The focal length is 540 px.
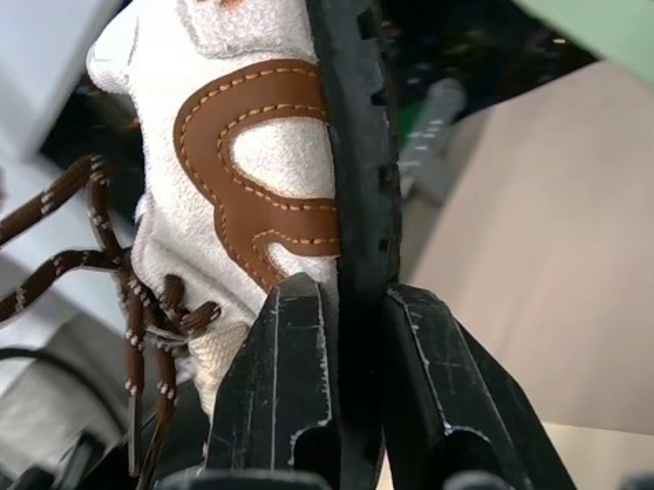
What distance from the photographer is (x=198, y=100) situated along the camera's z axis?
105 millimetres

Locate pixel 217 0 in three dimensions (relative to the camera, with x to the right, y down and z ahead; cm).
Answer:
(-2.1, -4.7, 10.6)

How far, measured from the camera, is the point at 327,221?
9.6 centimetres

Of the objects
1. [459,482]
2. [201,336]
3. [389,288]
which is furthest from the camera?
[201,336]

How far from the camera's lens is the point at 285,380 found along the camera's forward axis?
66mm

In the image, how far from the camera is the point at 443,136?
1.938ft

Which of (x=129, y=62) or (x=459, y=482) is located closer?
(x=459, y=482)

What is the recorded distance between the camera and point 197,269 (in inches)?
4.67

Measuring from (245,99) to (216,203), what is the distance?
0.068 feet

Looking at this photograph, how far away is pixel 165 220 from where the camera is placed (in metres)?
0.115

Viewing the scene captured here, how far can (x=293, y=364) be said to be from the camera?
0.068m

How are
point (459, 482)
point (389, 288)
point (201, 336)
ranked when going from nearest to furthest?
point (459, 482) → point (389, 288) → point (201, 336)

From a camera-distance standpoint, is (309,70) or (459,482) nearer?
(459,482)

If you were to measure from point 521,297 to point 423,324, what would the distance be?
337 mm

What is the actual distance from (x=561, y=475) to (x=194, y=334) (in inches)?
3.29

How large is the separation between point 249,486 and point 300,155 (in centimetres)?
5.9

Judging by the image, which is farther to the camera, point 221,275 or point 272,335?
point 221,275

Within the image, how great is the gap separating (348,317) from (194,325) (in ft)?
0.143

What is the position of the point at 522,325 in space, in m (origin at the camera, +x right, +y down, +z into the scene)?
(0.134, 0.056, 0.373)

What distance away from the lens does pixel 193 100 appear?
10.6 cm

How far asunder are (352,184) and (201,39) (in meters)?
0.042

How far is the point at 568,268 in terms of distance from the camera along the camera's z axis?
0.378m

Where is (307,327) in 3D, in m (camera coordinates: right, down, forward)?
(-0.003, 0.012, 0.077)
